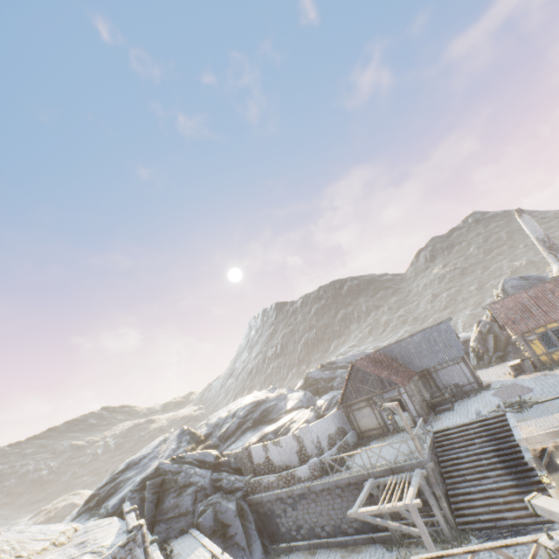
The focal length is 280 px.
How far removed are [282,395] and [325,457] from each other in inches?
740

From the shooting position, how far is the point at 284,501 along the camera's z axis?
19641mm

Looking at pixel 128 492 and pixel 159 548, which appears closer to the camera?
pixel 159 548

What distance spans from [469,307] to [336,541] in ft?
233

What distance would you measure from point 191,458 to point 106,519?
6880 mm

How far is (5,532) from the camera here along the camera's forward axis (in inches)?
830

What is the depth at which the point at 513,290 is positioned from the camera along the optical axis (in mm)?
29797

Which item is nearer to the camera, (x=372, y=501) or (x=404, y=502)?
(x=404, y=502)

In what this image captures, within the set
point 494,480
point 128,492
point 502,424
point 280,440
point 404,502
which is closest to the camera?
point 404,502

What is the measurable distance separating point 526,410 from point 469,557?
43.4 feet

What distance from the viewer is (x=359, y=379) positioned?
2320 centimetres

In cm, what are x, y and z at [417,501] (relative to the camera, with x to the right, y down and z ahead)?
(604, 971, 1220)

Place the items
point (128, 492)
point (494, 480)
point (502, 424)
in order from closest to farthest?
point (494, 480)
point (502, 424)
point (128, 492)

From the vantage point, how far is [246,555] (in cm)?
1842

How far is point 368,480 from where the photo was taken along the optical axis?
1602 centimetres

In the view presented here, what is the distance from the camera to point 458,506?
14.6 m

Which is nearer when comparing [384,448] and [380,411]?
[384,448]

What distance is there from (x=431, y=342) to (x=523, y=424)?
1184 centimetres

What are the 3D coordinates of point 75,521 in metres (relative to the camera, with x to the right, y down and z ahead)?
(-18.79, 22.25, 25.75)

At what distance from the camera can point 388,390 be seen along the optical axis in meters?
22.1

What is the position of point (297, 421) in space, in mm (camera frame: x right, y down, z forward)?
(1739, 13782, 27141)

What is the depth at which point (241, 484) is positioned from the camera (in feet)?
72.4

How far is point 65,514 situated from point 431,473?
83884mm
